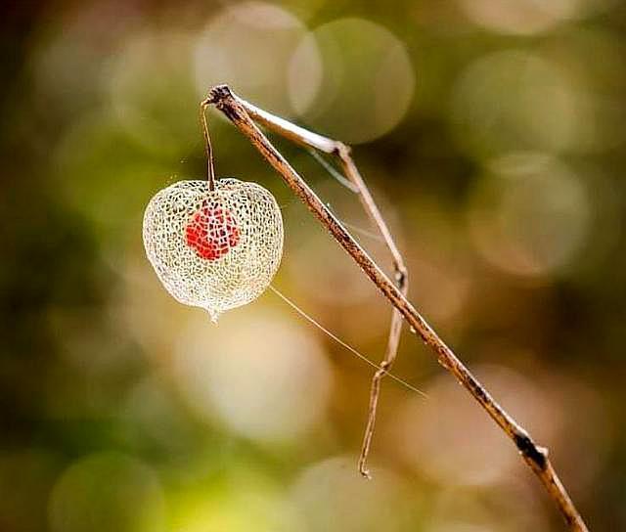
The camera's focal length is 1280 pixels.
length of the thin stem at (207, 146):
2.3 centimetres
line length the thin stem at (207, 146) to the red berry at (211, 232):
7.7 centimetres
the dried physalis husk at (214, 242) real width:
3.9 centimetres
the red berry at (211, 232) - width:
1.6 centimetres
